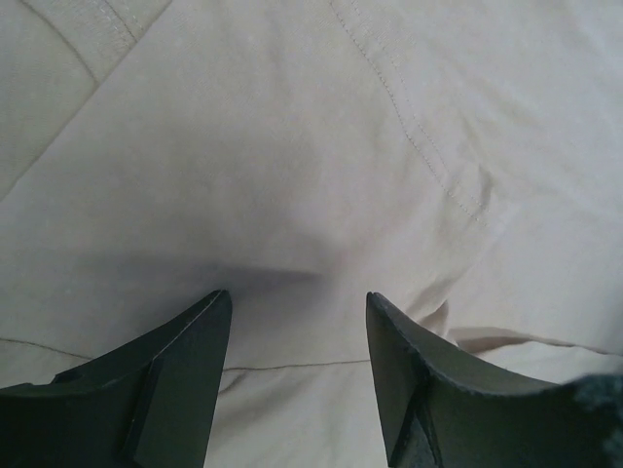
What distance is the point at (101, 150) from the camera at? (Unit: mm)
118 millimetres
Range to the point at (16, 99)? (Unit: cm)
10.6 centimetres
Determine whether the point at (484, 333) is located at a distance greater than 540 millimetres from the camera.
No
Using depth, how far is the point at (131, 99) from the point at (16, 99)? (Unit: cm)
3.0 centimetres
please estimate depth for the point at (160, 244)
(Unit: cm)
13.5 centimetres
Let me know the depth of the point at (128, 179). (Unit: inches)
4.9 inches
